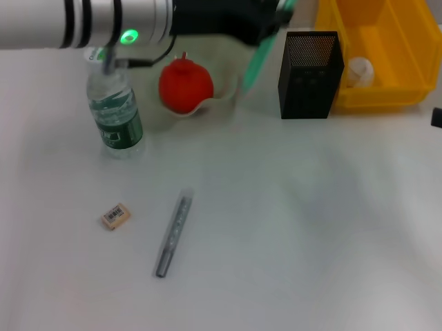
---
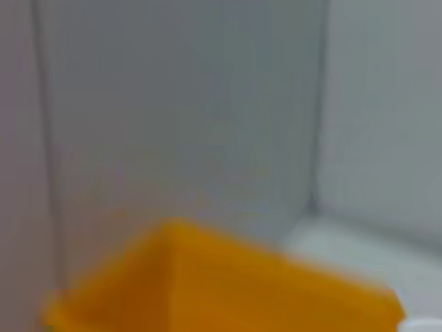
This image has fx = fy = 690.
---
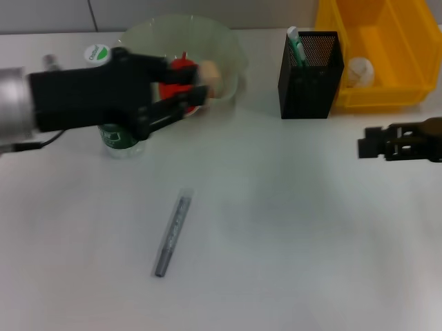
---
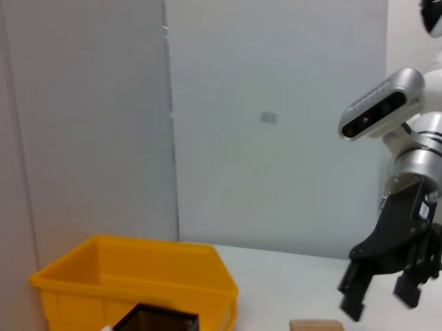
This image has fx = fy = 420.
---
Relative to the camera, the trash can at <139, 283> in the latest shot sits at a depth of 23.8 inches.
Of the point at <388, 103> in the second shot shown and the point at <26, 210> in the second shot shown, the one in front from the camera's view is the point at <26, 210> in the second shot shown.
